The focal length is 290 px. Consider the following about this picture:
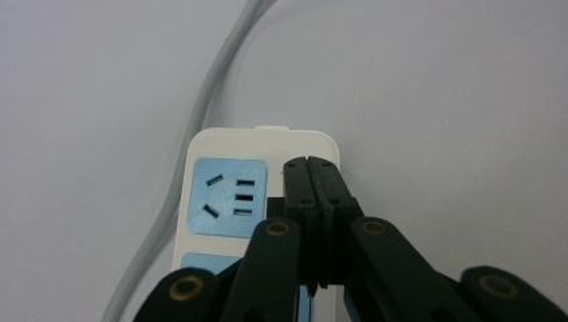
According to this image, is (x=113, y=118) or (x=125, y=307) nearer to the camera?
(x=125, y=307)

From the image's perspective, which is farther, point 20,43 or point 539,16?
point 20,43

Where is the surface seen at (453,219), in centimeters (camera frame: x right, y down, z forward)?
(8.6, 3.0, 14.7)

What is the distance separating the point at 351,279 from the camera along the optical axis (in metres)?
0.074

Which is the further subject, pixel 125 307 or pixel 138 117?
pixel 138 117

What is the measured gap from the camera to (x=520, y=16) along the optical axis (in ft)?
0.551

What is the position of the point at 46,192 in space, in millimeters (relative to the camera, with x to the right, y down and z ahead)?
(-145, 19, 175)

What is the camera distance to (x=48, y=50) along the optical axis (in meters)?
0.199

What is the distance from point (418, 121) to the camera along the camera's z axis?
161mm

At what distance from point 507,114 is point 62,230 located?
0.850 ft

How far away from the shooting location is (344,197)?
83mm

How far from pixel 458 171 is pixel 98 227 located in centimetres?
20.2

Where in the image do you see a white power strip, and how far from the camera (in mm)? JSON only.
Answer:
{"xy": [221, 201], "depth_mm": 131}

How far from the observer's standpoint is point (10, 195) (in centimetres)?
17.7

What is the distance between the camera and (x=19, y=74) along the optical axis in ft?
0.646

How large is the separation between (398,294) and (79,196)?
187 mm

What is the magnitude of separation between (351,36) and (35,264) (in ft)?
0.750

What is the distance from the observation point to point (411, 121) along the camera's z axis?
161 millimetres
